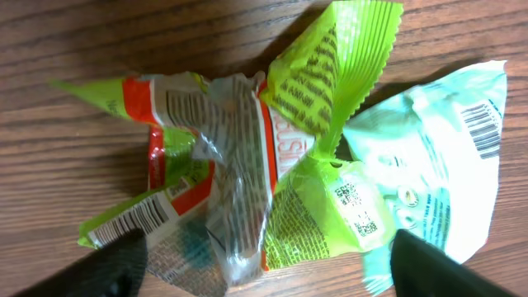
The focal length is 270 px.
Question: Should someone behind the camera, looking the same way, grab the barcode at pixel [483, 127] with their right or left hand if they want to reach across their body?
(a) left
(b) right
Answer: a

Question: For someone opposite the camera, to bring the green packet at pixel [325, 71] closer to the barcode at pixel [483, 127], should I say move it to your left or right?
(a) right
(b) left
Answer: b

